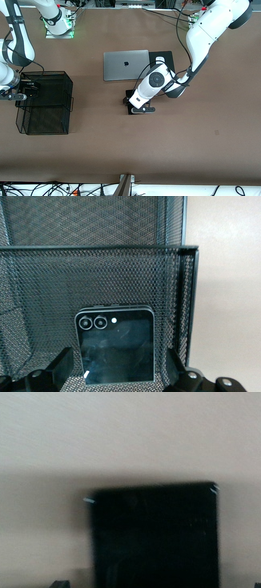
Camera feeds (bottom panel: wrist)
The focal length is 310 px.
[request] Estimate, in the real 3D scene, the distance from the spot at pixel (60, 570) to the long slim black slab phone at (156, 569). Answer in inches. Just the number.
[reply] 2.2
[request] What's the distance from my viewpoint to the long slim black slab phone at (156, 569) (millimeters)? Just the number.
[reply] 169
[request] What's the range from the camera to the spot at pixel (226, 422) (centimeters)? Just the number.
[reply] 17.8
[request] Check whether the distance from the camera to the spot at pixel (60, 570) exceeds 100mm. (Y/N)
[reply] Y
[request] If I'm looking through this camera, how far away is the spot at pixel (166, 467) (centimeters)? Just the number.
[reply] 18.0
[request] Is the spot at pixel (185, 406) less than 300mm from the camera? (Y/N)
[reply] Y
